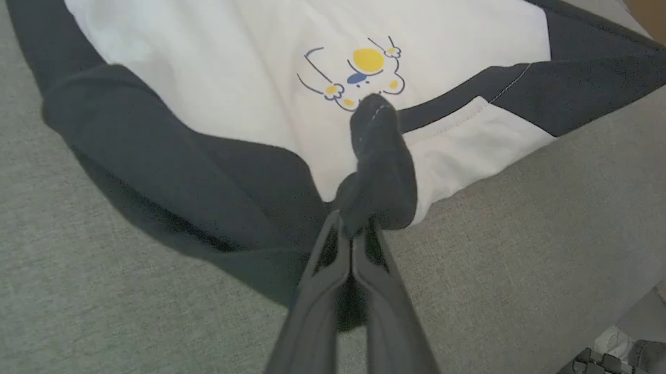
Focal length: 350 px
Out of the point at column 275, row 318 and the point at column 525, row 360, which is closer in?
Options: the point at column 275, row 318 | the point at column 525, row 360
the point at column 275, row 318
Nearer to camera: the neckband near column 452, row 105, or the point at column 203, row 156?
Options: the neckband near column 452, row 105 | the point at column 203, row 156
the point at column 203, row 156
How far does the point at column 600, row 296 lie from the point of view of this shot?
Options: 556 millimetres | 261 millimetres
261 millimetres
